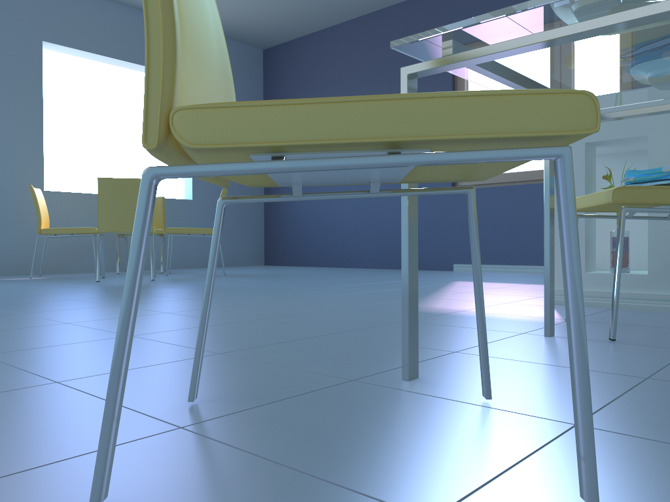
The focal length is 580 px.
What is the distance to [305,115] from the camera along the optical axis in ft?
1.71

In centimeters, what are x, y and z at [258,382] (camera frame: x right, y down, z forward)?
(-13, 23, 102)

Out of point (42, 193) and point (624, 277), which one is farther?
point (42, 193)

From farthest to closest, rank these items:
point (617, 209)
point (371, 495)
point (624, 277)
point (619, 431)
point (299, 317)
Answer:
point (624, 277) → point (299, 317) → point (617, 209) → point (619, 431) → point (371, 495)

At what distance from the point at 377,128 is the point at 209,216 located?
229 inches

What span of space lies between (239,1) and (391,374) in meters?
5.10

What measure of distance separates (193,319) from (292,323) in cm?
34

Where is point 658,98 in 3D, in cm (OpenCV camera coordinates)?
(75, -36, 135)

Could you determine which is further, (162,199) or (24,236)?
(162,199)

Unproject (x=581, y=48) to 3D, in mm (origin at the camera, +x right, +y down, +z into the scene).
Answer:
(427, -350, 1004)

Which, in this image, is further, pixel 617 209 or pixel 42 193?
pixel 42 193

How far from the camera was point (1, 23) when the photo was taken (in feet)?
15.3

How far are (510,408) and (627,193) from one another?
811 millimetres

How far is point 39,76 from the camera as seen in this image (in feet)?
16.0

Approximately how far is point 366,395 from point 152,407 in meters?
0.33

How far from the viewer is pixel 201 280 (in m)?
3.94

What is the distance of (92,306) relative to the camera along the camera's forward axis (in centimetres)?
229

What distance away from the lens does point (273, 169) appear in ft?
1.72

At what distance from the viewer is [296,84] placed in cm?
636

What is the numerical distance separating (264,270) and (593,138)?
3.62m

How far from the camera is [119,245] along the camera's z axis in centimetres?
494

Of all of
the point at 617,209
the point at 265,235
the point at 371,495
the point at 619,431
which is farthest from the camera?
the point at 265,235

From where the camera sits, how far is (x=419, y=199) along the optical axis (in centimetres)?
531
